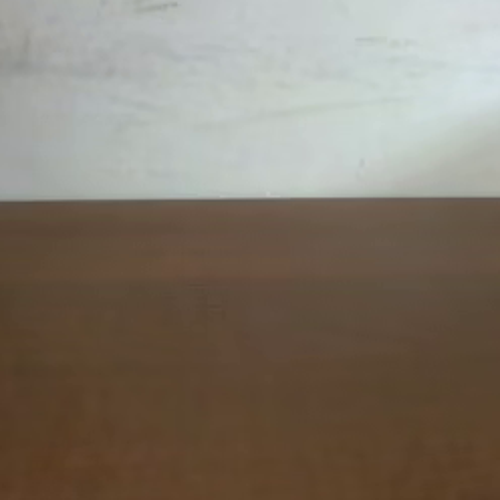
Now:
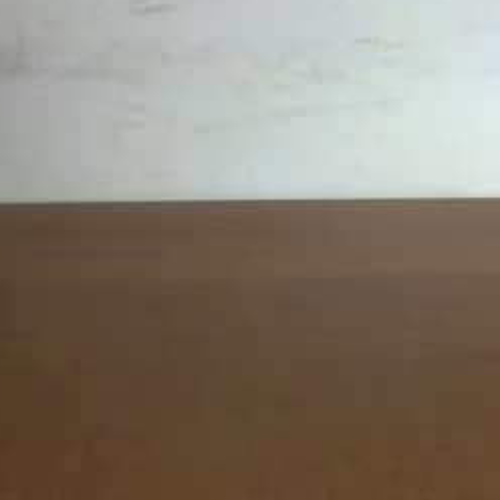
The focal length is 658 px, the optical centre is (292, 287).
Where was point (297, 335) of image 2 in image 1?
[301, 334]
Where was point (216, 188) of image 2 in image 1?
[220, 186]
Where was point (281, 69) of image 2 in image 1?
[286, 67]
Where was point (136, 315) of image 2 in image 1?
[140, 313]
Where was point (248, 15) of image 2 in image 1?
[253, 13]
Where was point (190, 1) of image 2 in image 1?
out of view
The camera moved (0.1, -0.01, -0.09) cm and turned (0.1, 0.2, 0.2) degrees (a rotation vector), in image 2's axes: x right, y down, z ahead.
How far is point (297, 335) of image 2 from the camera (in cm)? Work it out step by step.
Match in image 1: (301, 334)
Lens distortion: small
Corrected for the turn = (301, 334) rotated by (-0.1, -0.2, -0.2) degrees = (299, 335)
Disparity in x = 299 - 297 = 2 px, too small to triangulate
Depth by eye ≈ 43.6 cm
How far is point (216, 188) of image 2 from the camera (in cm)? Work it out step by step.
Match in image 1: (220, 186)
Lens distortion: small
Corrected for the turn = (220, 186) rotated by (-0.1, -0.2, -0.2) degrees = (217, 187)
Disparity in x = 217 - 216 = 1 px, too small to triangulate
Depth by eye ≈ 62.4 cm
